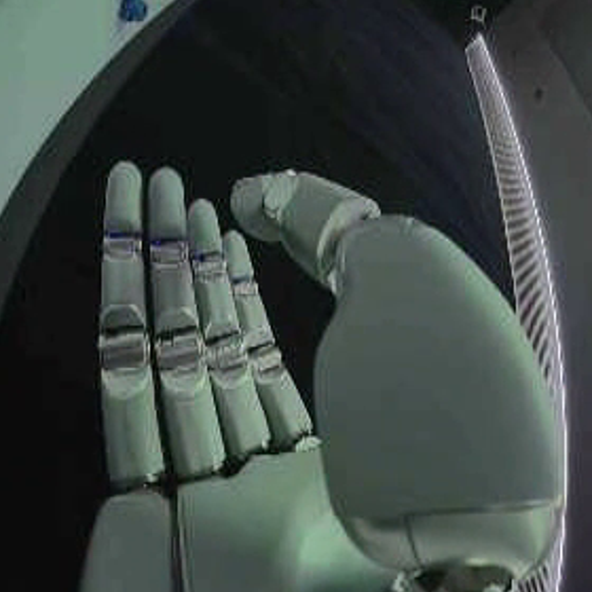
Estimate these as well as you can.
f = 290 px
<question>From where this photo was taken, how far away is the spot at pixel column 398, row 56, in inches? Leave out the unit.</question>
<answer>54.7</answer>
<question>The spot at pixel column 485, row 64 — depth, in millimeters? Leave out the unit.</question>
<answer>1951</answer>
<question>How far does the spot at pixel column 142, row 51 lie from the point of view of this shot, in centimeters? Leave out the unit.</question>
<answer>26.8</answer>
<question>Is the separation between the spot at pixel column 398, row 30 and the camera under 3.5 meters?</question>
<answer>yes</answer>
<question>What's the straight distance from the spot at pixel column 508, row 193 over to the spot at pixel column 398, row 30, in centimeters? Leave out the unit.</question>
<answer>120.8</answer>
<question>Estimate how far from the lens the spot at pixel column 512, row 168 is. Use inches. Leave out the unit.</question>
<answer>64.0</answer>
